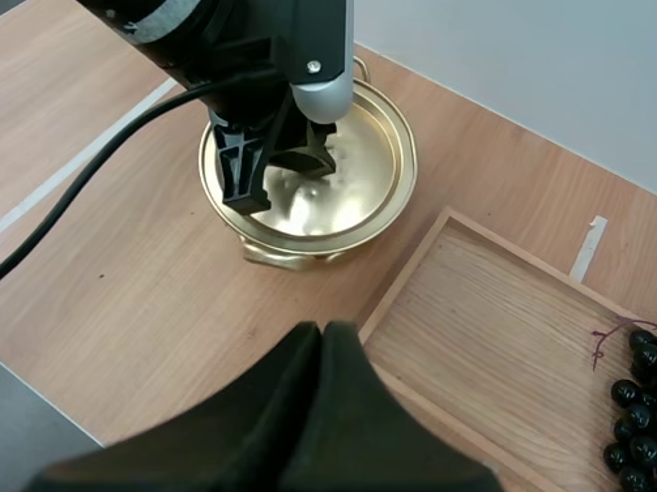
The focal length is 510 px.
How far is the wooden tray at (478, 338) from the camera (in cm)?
38.2
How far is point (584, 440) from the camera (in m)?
0.38
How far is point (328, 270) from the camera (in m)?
0.44
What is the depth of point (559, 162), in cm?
51.7
